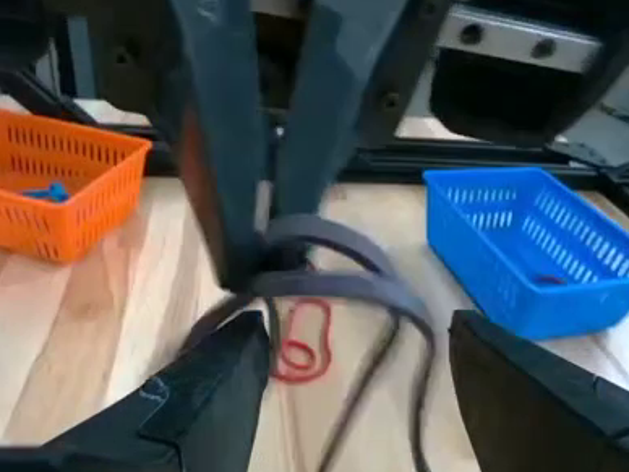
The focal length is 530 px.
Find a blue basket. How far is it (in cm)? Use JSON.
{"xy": [556, 273], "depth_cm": 41.2}
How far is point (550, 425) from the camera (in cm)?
7.1
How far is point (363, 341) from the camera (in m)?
0.333
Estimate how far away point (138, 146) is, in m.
0.411
